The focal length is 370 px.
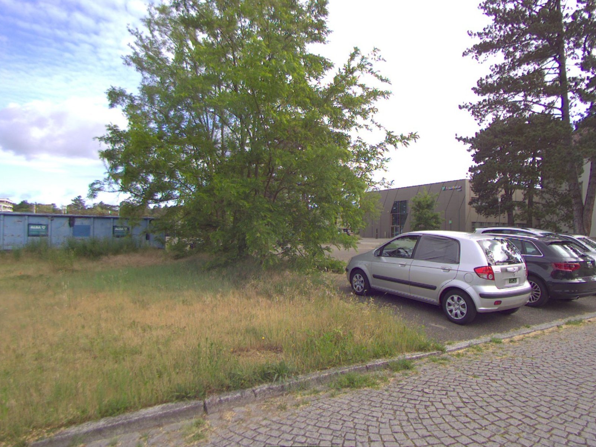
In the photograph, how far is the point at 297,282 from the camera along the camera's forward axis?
742 cm

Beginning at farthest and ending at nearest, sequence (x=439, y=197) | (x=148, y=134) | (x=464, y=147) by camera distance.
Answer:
(x=439, y=197) → (x=464, y=147) → (x=148, y=134)

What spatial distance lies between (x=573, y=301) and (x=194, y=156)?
9.63m

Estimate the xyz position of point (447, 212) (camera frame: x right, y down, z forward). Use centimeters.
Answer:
(2611, -175, 6371)

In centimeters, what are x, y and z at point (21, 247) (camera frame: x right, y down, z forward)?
(-1016, 84, 1362)

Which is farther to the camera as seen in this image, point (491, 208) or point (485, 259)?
point (491, 208)

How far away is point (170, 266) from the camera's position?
9779 millimetres

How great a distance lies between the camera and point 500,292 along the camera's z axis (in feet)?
19.3

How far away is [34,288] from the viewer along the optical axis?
770 centimetres

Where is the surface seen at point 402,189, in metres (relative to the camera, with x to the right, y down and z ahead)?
(20.85, -6.55, 72.84)

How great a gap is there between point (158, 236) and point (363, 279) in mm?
9644

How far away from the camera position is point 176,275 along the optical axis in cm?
871

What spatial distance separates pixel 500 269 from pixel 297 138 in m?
5.26

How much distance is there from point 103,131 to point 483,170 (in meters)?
22.1

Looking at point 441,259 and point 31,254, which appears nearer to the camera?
point 441,259

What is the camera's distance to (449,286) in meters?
6.20

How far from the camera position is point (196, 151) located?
32.7 feet

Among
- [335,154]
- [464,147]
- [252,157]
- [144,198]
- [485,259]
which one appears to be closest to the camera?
[485,259]

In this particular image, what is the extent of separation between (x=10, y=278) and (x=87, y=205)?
7088mm

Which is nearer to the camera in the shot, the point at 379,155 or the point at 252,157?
the point at 252,157

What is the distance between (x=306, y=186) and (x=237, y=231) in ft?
7.43

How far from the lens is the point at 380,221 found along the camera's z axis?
78098 mm

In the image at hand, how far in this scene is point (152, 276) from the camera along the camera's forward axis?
8.82m
